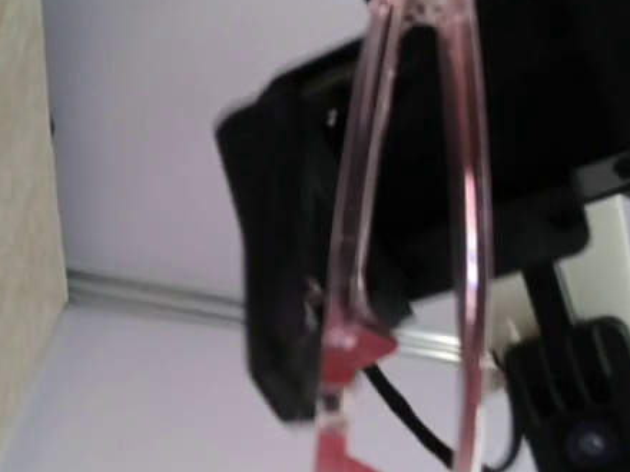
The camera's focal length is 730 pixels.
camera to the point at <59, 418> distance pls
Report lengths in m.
About 0.764 m from the camera.
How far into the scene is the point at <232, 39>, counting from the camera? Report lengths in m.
About 0.690 m.
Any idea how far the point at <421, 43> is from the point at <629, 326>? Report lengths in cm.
I'd say 9.8 cm.
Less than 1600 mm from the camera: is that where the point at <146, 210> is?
Yes.
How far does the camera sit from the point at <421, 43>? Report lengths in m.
I'd estimate 0.157 m.
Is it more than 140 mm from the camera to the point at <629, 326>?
Yes.
